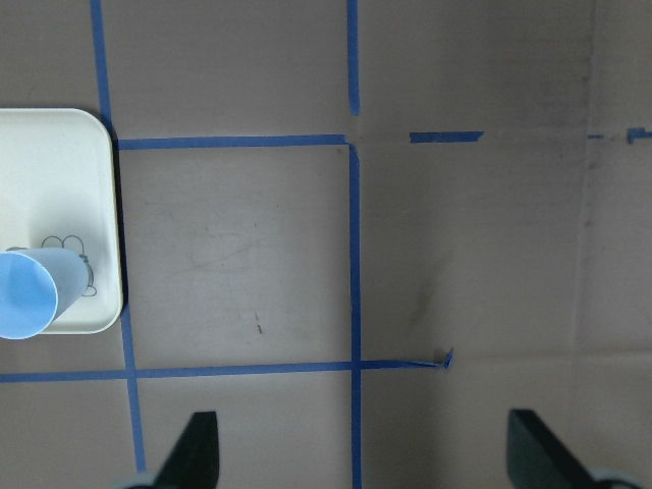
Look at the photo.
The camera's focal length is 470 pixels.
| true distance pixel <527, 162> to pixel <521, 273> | 12 cm |
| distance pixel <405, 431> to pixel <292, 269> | 22 cm |
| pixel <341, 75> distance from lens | 46 cm |
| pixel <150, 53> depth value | 45 cm |
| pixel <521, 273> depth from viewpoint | 50 cm |
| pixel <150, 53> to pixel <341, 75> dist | 18 cm |
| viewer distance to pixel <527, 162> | 48 cm |
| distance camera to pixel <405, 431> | 53 cm |
